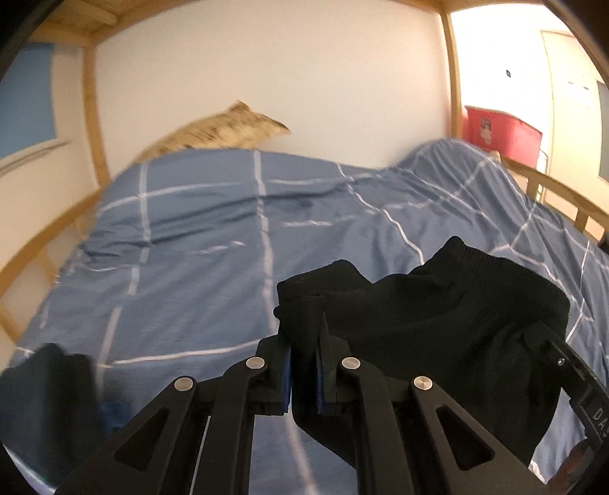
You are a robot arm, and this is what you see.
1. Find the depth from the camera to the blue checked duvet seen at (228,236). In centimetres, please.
54.7 cm
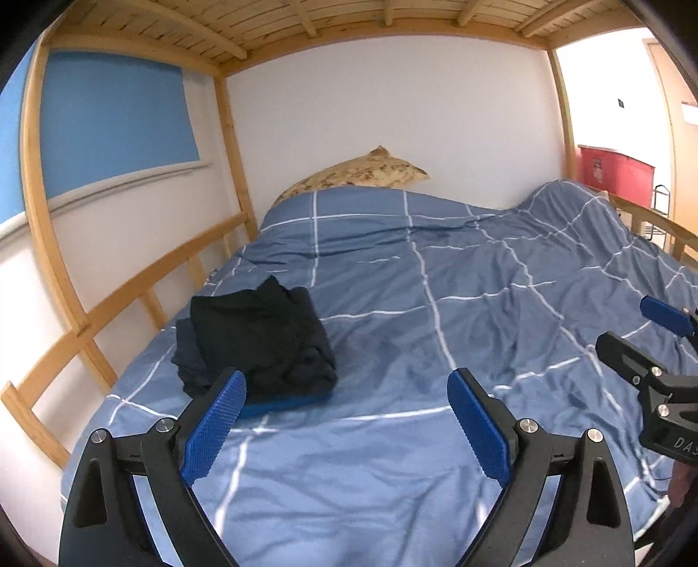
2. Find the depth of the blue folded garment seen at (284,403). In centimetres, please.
40.6 cm
